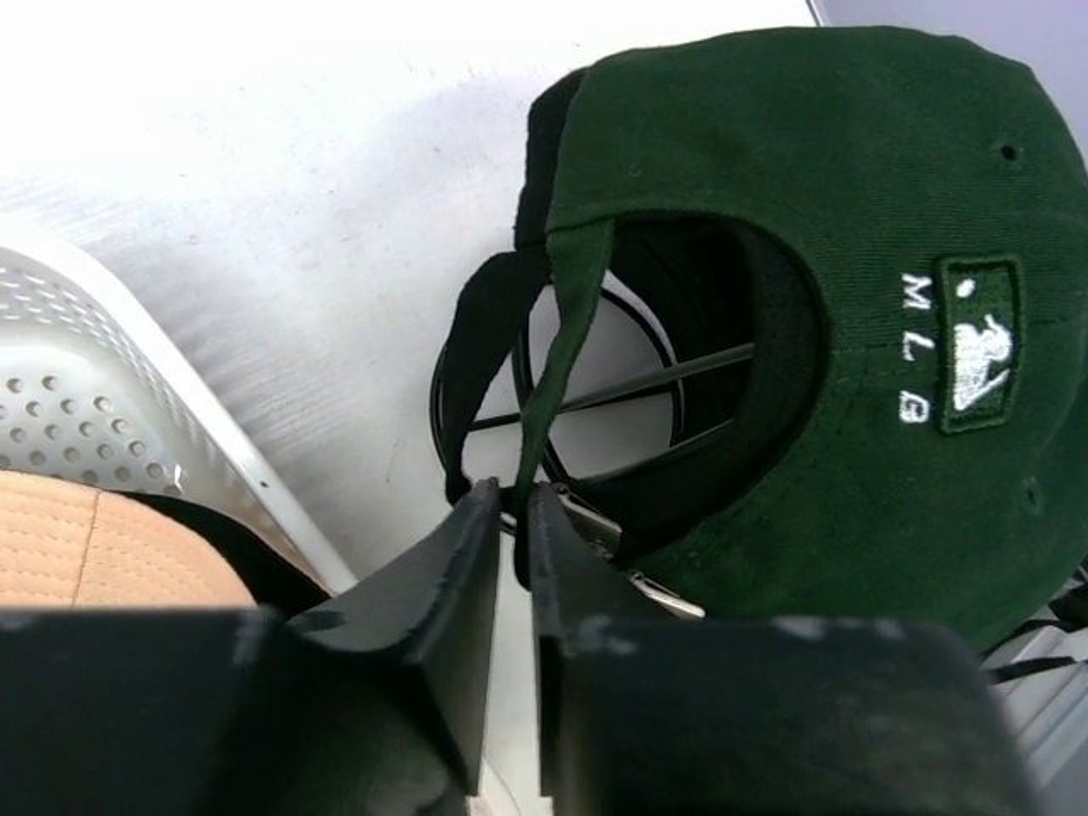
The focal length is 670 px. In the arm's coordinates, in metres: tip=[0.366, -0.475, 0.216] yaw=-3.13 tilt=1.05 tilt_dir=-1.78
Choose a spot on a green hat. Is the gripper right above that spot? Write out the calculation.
Green hat: at (859, 199)
Going straight down, the gripper lands at: (392, 494)
Error right in the image ≈ 0.046 m
Error up in the image ≈ 0.052 m
Image right, in the arm's axes = (cos(yaw), sin(yaw)) = (cos(-3.13), sin(-3.13)) = (-1.000, -0.012)
Image up, in the arm's axes = (-sin(yaw), cos(yaw)) = (0.012, -1.000)
Move = error right × image right + error up × image up = 0.046 × (-1.000, -0.012) + 0.052 × (0.012, -1.000) = (-0.045, -0.053) m
Goal = tip + move = (0.366, -0.475) + (-0.045, -0.053) = (0.321, -0.528) m
Length of the move = √((-0.045)² + (-0.053)²) = 0.070 m
Lined up (within 0.02 m)? 0.070 ≥ 0.02, so no
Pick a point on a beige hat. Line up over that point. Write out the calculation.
Beige hat: at (80, 544)
Going straight down, the gripper lands at: (392, 494)
Error right in the image ≈ -0.105 m
Error up in the image ≈ -0.017 m
Image right, in the arm's axes = (cos(yaw), sin(yaw)) = (cos(-3.13), sin(-3.13)) = (-1.000, -0.012)
Image up, in the arm's axes = (-sin(yaw), cos(yaw)) = (0.012, -1.000)
Move = error right × image right + error up × image up = -0.105 × (-1.000, -0.012) + (-0.017) × (0.012, -1.000) = (0.105, 0.018) m
Goal = tip + move = (0.366, -0.475) + (0.105, 0.018) = (0.471, -0.457) m
Length of the move = √(0.105² + 0.018²) = 0.107 m
Already lined up (within 0.02 m)? 0.107 ≥ 0.02, so no
